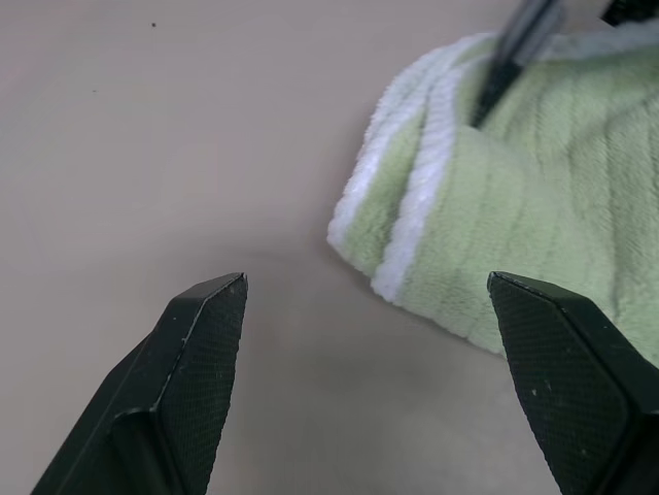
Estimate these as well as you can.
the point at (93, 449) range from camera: 5.4 cm
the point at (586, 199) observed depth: 14.7 cm
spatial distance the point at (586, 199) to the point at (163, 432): 15.4 cm
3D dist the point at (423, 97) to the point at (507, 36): 4.1 cm
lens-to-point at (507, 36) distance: 15.5 cm
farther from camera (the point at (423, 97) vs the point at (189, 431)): the point at (423, 97)
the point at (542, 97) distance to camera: 16.6 cm
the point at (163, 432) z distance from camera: 5.9 cm
